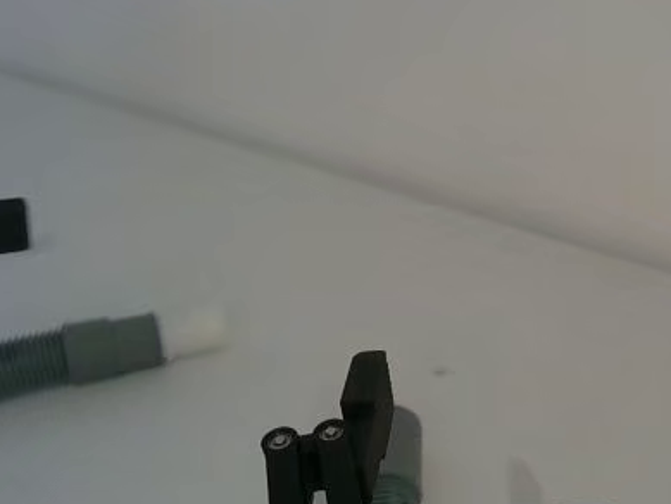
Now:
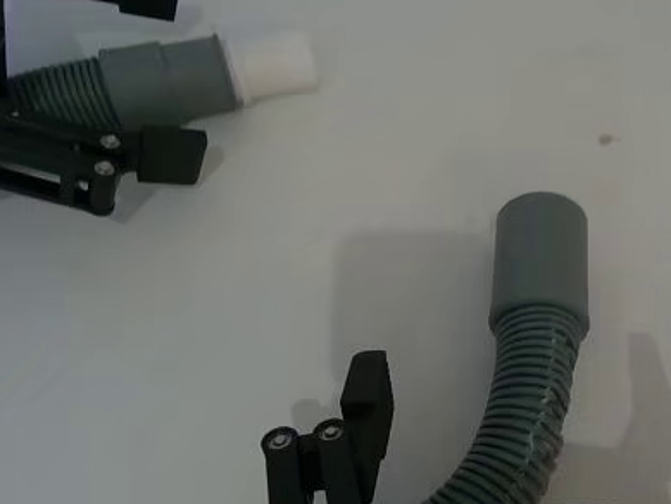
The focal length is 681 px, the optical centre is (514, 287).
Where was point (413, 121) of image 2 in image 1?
[296, 369]
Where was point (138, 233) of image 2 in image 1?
[76, 457]
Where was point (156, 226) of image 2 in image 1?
[90, 451]
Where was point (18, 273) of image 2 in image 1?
out of view
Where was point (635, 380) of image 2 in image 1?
out of view
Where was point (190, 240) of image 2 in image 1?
[118, 460]
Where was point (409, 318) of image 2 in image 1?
out of view
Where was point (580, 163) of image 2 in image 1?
[420, 393]
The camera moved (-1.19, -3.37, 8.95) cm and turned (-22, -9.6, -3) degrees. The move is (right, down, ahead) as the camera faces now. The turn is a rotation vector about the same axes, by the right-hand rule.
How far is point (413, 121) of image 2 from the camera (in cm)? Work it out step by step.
Same point in image 1: (296, 369)
Lens distortion: small
Corrected for the turn = (296, 369) rotated by (22, 9.6, 3) degrees = (416, 96)
Parallax in y = 96 - 121 = -25 px
Pixels from centre = 96 - 287 = -191 px
Depth = (focal length * move down - pixels from centre * move ahead) / parallax = (681 * (-3.37) - (-191) * 8.95) / (-25) = (-2294.97 - (-1709.45)) / (-25) = -585.52 / (-25) = 23.4 cm
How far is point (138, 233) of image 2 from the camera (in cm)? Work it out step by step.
Same point in image 1: (76, 457)
Lens distortion: small
Corrected for the turn = (76, 457) rotated by (22, 9.6, 3) degrees = (227, 170)
Parallax in x = 227 - 138 = 89 px
Pixels from centre = 227 - 514 = -287 px
Depth = (focal length * move right - pixels from centre * move ahead) / parallax = (681 * (-1.19) - (-287) * 8.95) / 89 = (-810.39 - (-2568.65)) / 89 = 1758.26 / 89 = 19.8 cm
